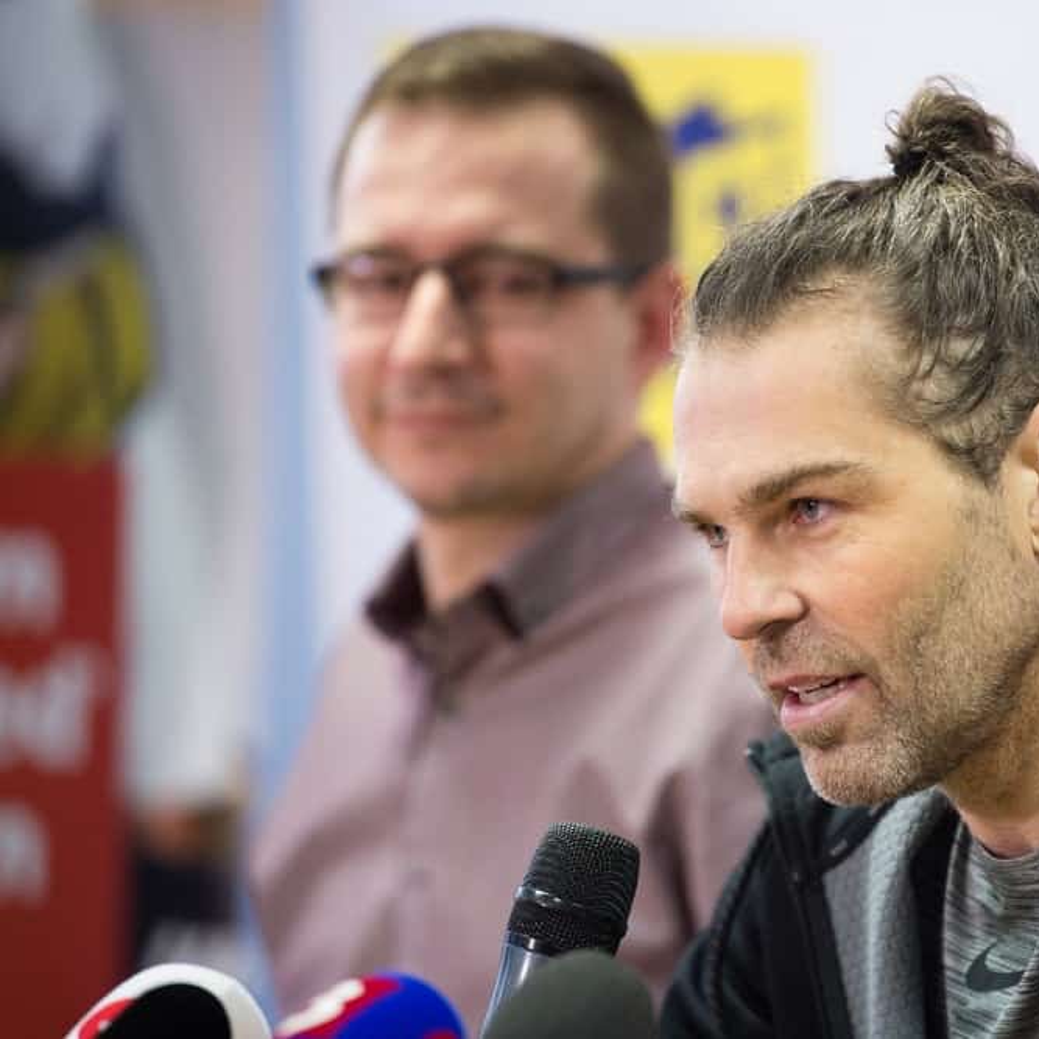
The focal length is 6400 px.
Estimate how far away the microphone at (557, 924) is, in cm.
305.8
